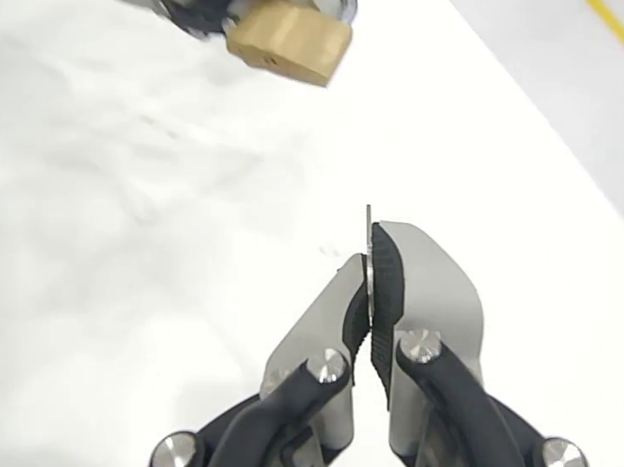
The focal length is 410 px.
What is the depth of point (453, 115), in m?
0.41
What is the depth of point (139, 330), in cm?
29.6
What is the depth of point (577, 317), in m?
0.38
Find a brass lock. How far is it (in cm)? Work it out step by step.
Pixel: (290, 40)
Edge pixels: (276, 74), (299, 5)
Apparent size = √((299 - 276)² + (74 - 5)²) = 73 px
Physical size ≈ 2.9 cm
Depth = focal length × physical size / apparent size = 410 × 2.9 / 73 = 16.3 cm
